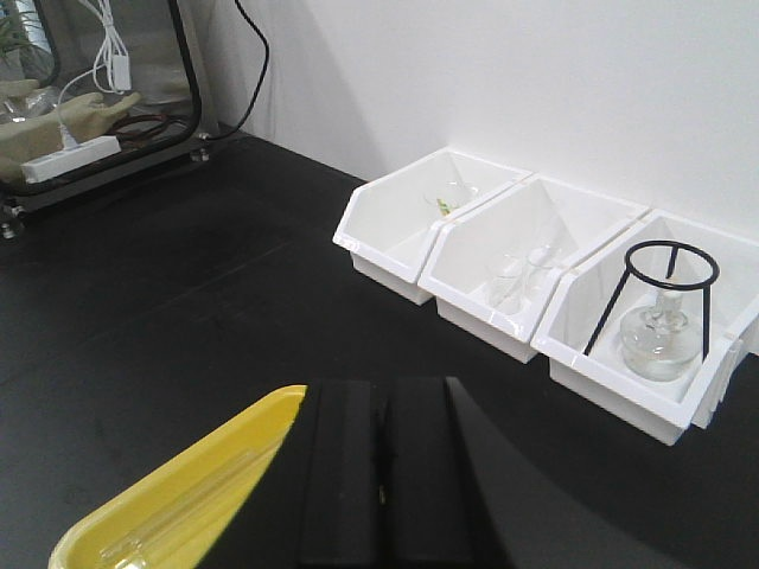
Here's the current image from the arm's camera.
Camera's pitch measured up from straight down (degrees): 55
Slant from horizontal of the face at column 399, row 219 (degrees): 83
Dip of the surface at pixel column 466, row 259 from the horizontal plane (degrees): 85
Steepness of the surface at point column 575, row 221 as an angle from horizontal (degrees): 87
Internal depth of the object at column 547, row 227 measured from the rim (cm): 10
